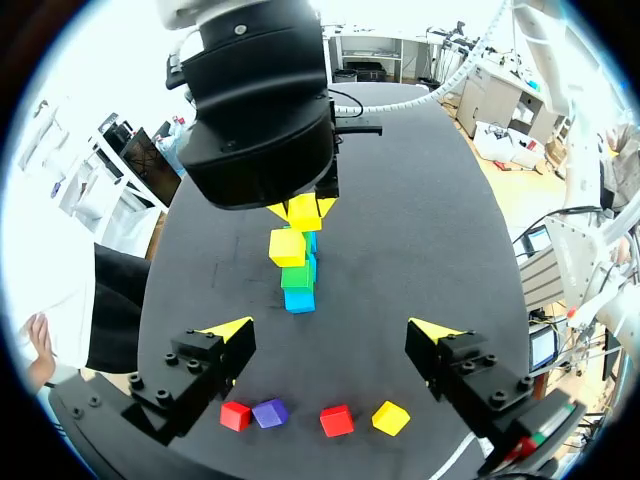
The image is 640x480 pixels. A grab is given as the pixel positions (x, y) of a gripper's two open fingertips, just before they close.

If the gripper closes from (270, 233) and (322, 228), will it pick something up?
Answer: No

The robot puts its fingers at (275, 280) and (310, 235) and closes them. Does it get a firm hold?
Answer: No

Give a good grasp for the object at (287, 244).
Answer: [[270, 274], [318, 271]]

